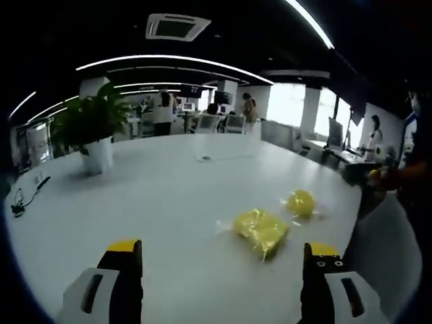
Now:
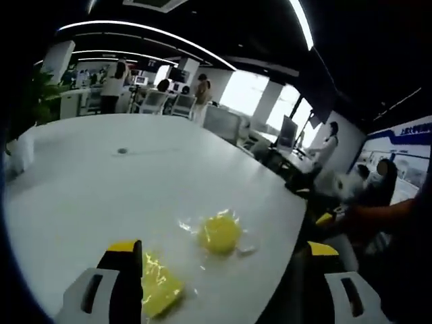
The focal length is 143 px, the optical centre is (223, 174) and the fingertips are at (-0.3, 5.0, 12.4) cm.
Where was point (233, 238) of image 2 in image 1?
[313, 206]
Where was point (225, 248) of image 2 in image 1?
[309, 208]
